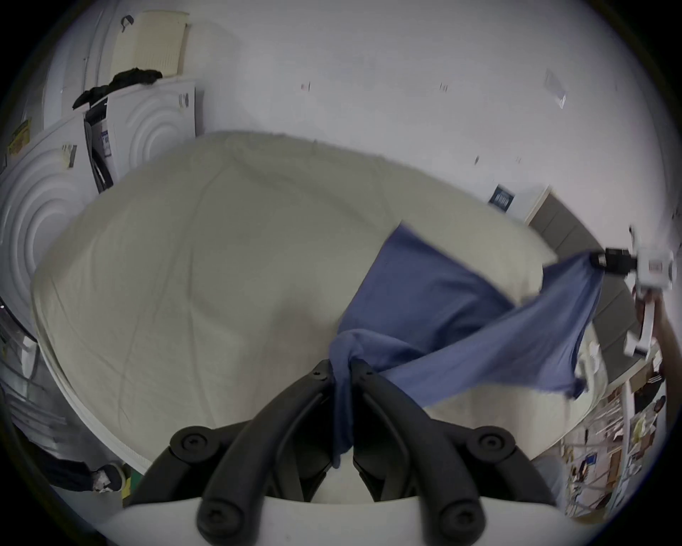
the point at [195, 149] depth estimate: 57.6 cm
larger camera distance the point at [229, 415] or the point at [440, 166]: The point at [440, 166]
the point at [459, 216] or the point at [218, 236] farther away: The point at [459, 216]
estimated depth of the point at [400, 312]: 30.5 cm
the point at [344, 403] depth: 8.8 cm
